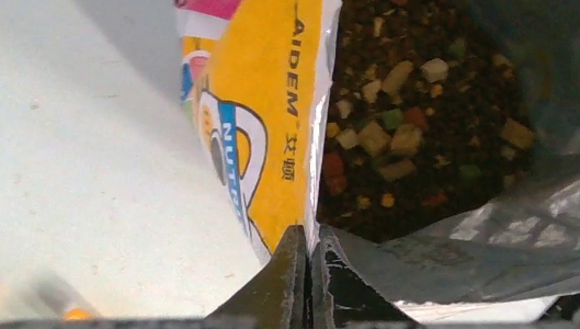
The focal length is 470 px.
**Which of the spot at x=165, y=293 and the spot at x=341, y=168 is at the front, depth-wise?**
The spot at x=341, y=168

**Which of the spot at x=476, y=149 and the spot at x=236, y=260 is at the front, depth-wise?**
The spot at x=476, y=149

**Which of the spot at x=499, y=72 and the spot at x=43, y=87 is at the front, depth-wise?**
The spot at x=499, y=72

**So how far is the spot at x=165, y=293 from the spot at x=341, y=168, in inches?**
7.8 inches

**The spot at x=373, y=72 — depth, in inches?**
12.7 inches

